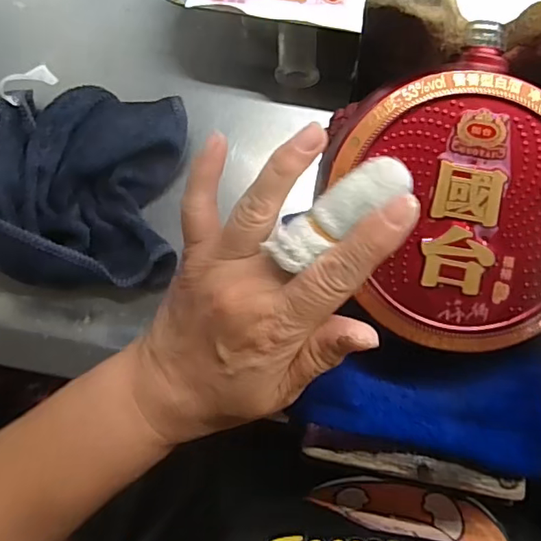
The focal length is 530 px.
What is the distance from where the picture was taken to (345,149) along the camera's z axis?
245 mm

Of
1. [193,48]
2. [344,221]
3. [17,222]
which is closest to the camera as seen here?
[344,221]

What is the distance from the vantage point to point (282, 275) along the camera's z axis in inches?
9.43

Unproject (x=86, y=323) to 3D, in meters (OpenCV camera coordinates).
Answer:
(-0.118, 0.030, 0.370)

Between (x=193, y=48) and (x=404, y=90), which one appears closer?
(x=404, y=90)

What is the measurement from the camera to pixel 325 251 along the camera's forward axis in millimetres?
231

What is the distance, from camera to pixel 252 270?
0.793 ft

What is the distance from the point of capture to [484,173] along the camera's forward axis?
9.31 inches

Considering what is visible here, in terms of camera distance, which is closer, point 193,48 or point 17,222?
point 17,222

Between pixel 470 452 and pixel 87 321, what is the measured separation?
24.3 cm

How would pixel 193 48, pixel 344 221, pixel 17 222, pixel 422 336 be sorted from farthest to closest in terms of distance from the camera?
pixel 193 48 > pixel 17 222 > pixel 422 336 > pixel 344 221

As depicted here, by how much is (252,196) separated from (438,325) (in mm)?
106

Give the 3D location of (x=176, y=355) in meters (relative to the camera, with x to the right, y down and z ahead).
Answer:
(-0.042, 0.036, 0.263)

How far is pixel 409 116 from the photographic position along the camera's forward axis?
0.235 metres

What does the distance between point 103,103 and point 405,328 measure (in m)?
0.245

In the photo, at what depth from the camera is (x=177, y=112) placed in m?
0.344

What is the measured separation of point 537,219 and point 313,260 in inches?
4.17

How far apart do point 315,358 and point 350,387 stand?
0.190 feet

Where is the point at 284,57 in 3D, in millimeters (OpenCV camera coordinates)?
(10, -151, 356)

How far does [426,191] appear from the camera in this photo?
9.54 inches

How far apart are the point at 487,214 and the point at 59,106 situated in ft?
0.900

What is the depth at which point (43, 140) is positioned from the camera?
0.343 metres
